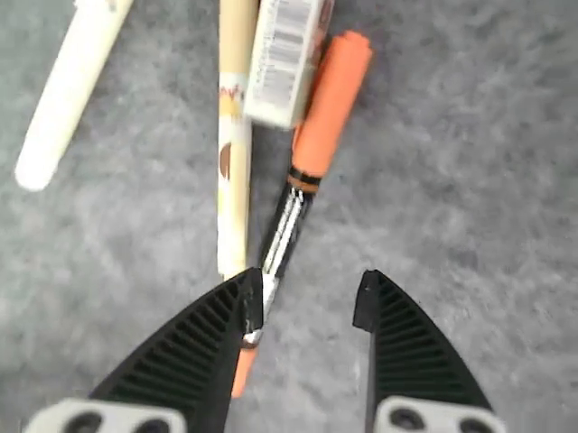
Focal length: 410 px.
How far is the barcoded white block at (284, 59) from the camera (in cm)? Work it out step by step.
Actual size ≈ 1.9 cm
Edges: (253, 54), (316, 66)
Size in pixels = √((316 - 253)² + (66 - 54)²) = 64 px
Distance = focal length · actual size / size in pixels = 410 · 1.9 / 64 = 12.2 cm
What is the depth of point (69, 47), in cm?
13.2
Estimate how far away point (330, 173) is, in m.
0.144
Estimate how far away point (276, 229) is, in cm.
14.4
